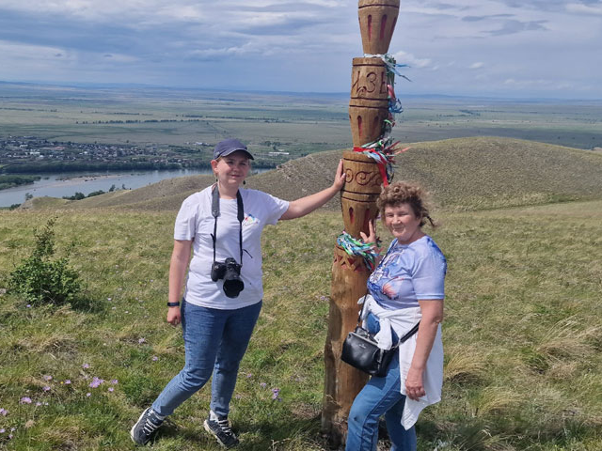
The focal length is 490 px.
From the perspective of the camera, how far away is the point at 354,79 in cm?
384

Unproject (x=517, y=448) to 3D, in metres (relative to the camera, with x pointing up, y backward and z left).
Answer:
(-1.92, -4.23, -1.86)

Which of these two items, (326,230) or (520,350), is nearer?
(520,350)

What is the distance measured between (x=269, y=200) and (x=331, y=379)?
1.61 metres

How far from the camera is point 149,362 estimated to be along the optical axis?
225 inches

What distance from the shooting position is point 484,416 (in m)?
4.68

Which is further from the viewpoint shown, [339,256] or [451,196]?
[451,196]

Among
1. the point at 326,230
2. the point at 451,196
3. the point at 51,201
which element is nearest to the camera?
the point at 326,230

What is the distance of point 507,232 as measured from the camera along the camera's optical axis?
15.5 m

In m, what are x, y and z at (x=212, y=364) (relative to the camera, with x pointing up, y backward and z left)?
(-1.11, -3.92, 0.71)

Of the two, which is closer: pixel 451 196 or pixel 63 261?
pixel 63 261

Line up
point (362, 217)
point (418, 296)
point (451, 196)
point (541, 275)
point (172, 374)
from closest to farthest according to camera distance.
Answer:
point (418, 296) → point (362, 217) → point (172, 374) → point (541, 275) → point (451, 196)

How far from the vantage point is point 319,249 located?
13.1 m

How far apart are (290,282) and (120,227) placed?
7.90 meters

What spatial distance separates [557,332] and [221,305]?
5.04 m

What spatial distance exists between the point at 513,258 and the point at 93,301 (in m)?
9.10

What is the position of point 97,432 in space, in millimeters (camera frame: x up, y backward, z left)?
(-1726, -4058, 1695)

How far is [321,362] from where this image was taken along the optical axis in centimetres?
612

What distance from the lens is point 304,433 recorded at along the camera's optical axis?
4.29 m

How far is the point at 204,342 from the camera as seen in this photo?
3.80 m

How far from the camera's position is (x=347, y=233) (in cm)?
391

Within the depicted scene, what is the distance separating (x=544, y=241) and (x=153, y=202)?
52.3m

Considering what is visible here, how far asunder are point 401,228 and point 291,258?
880 centimetres
